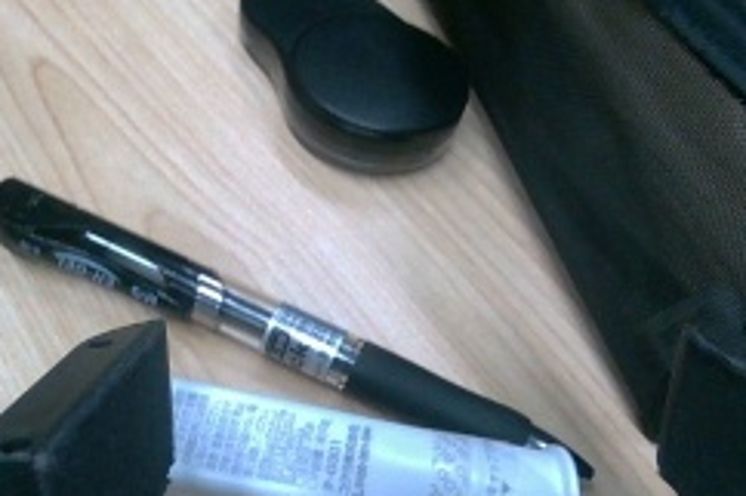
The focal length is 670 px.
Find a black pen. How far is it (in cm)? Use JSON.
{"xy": [44, 229], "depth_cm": 14.0}
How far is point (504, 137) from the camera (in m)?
0.19
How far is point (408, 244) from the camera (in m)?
0.17
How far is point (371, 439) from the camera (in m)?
0.12
